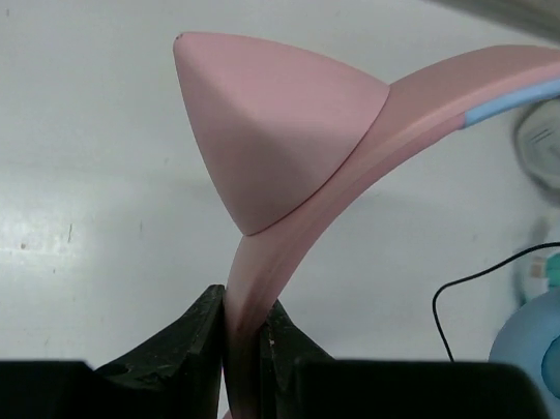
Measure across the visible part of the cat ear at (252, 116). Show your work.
Real span ≈ 4.4 cm
Edge pixels: (198, 144), (352, 67)
Span in the image = √((352 − 198)² + (144 − 67)²) = 172 px
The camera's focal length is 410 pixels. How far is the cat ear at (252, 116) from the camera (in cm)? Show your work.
Distance = focal length × real span / span in the image = 410 × 4.4 / 172 = 10.5 cm
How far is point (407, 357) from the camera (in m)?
0.526
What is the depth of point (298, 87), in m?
0.098
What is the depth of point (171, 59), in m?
0.417
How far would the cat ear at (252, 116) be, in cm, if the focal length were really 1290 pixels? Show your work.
Distance = focal length × real span / span in the image = 1290 × 4.4 / 172 = 33.0 cm
